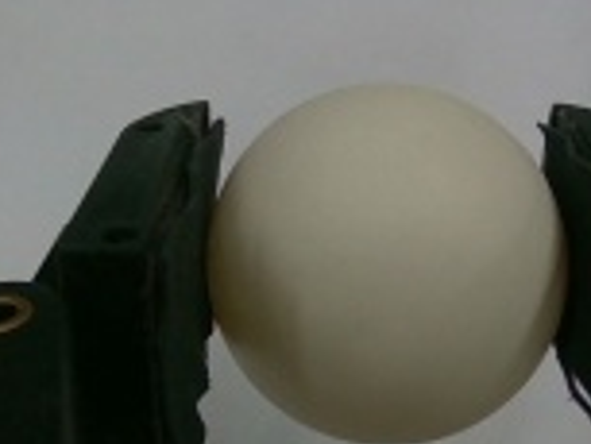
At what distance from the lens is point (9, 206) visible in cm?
22.4

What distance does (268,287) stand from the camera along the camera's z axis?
75 millimetres

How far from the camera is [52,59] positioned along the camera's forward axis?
0.823ft

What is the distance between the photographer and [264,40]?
0.816 feet

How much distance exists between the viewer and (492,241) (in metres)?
0.072

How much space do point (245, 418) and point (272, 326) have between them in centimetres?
12.1

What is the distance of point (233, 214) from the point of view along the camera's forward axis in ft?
0.259

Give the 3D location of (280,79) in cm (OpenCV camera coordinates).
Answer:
(-0.5, -4.2, 24.1)

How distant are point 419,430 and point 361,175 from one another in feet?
0.077

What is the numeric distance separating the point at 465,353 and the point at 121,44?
0.203 m

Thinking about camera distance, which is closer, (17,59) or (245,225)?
(245,225)

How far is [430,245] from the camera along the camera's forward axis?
0.232 feet

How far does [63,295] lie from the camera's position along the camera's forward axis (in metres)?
0.065

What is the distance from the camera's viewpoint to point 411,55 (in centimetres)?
24.2

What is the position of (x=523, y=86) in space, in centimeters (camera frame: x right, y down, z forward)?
(6.4, -3.8, 23.4)

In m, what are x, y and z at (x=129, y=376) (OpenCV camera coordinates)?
(-0.013, 0.012, 0.067)

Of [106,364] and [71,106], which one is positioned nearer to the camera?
[106,364]

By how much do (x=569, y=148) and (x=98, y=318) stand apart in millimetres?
47
